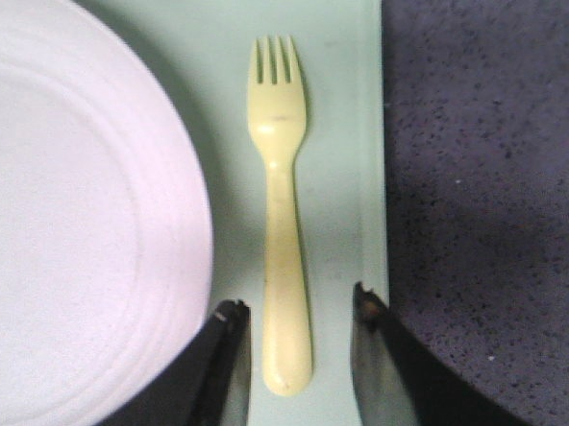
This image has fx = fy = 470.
Q: How far into the scene is the point at (320, 35), counting from the camera? A rough figure will do. Answer in a sentence.
A: The camera is 212 mm from the point at (320, 35).
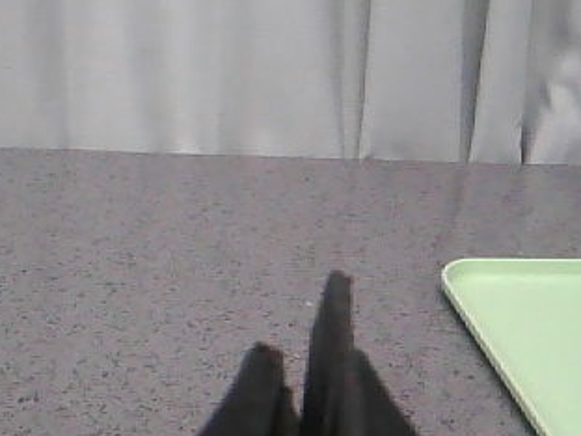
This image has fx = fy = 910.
Q: How far into the scene is the point at (47, 405), counting from the camera? A rough figure will do. Answer in a sentence.
A: The camera is 459 mm from the point at (47, 405).
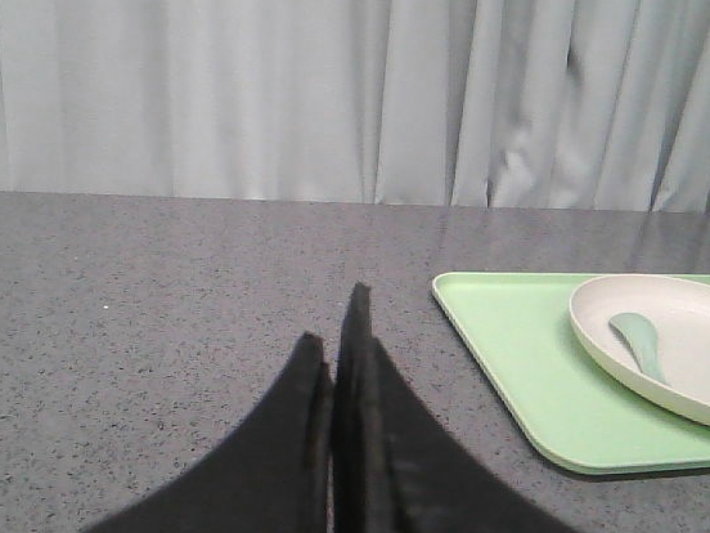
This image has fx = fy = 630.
Q: How far into the scene is the point at (537, 375), counting from the camera? A rough figure will do. Answer in a sentence.
A: The camera is 499 mm from the point at (537, 375).
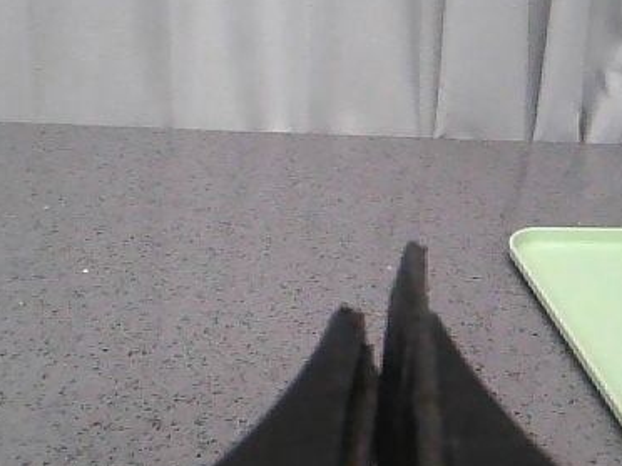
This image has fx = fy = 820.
Q: How far into the scene is the point at (331, 91), counting from the camera? A rough figure will do. Answer in a sentence.
A: The camera is 813 mm from the point at (331, 91).
